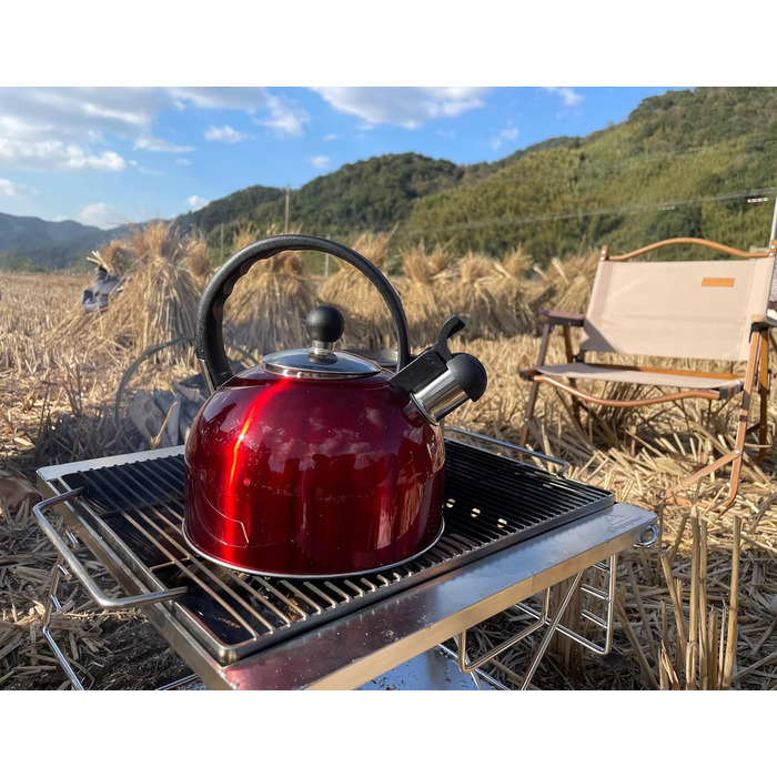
### will need to grip the red kettle, how wide is it
Use centimeters.
Probably around 18.5 centimetres.

### What's the overall length of the beige canvas chair seat at column 642, row 377 in centimeters?
Looks like 41.2 centimetres.

### Please, the length of the kettle lid in centimeters?
It comes to about 8.9 centimetres.

### What's the spatial distance between the beige canvas chair seat at column 642, row 377 and the red kettle at column 320, row 439 in centimeters?
It comes to 116.2 centimetres.

### Can you tell how far the beige canvas chair seat at column 642, row 377 is from the camera in centimeters?
Close to 157.9 centimetres.

